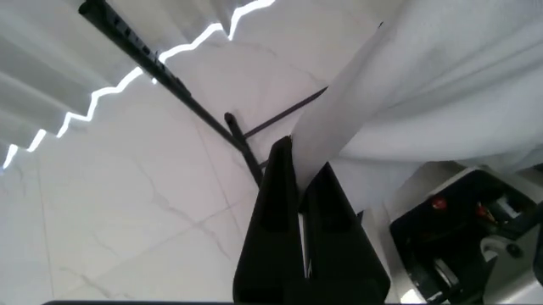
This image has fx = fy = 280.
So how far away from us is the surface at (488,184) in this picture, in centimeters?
Roughly 62.9cm from the viewpoint.

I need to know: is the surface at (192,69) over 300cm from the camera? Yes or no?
no

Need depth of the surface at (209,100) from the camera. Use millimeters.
It's 1189mm away.

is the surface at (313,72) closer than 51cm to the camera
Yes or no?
no

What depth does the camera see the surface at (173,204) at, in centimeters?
Roughly 108.0cm from the viewpoint.

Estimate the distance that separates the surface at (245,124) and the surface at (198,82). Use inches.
Roughly 12.6in.

